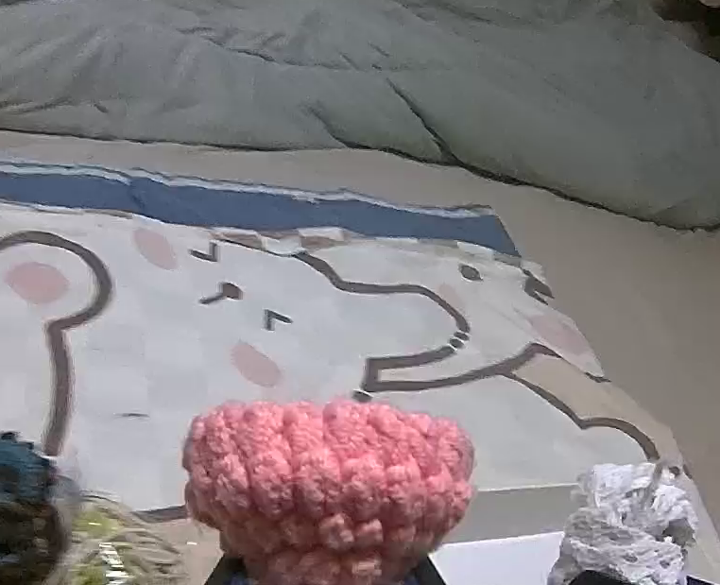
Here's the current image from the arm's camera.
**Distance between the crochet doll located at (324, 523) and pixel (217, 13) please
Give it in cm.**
About 78.1 cm apart.

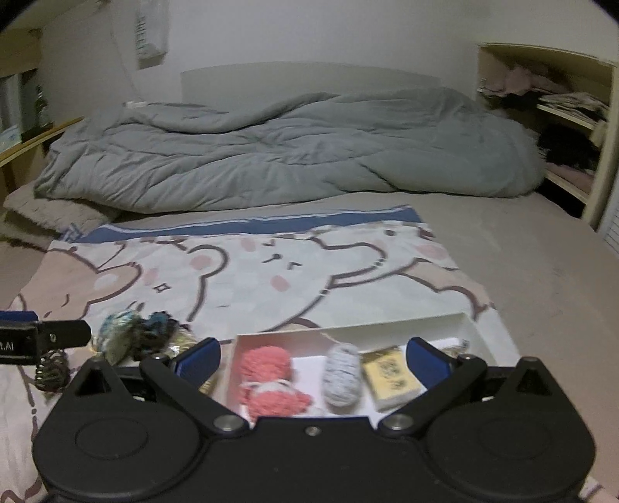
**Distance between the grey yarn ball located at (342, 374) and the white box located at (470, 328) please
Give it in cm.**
About 19.3 cm apart.

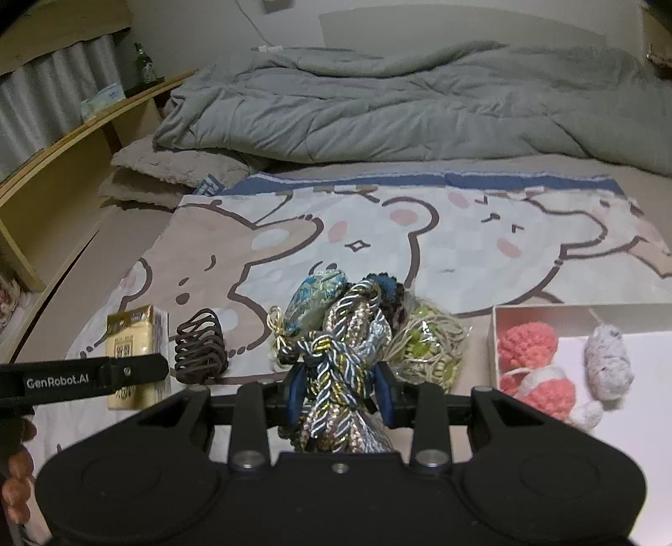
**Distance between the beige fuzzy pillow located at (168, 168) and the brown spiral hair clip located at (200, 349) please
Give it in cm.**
About 56.7 cm apart.

